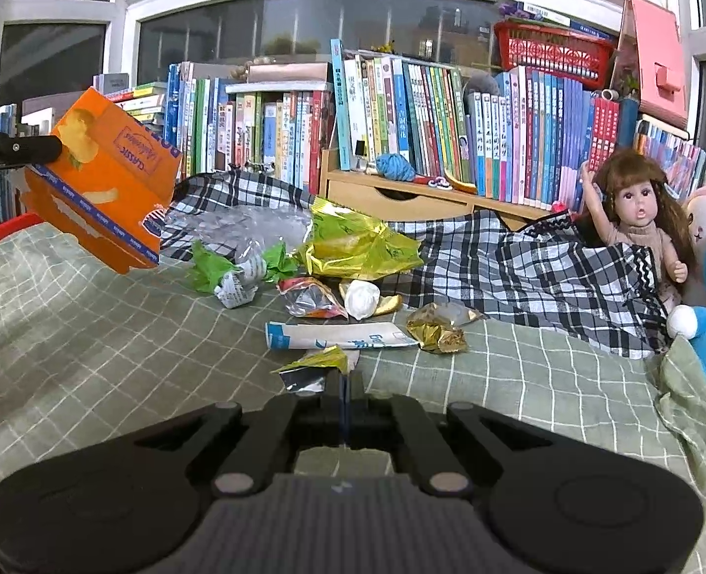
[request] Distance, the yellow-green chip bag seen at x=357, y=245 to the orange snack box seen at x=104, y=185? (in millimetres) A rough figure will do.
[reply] 217mm
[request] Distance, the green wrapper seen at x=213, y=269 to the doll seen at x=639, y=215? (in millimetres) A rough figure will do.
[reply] 520mm
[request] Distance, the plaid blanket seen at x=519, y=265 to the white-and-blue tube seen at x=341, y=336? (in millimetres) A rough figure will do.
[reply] 341mm
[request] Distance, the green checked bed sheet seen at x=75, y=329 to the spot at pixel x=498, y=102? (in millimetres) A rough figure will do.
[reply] 626mm
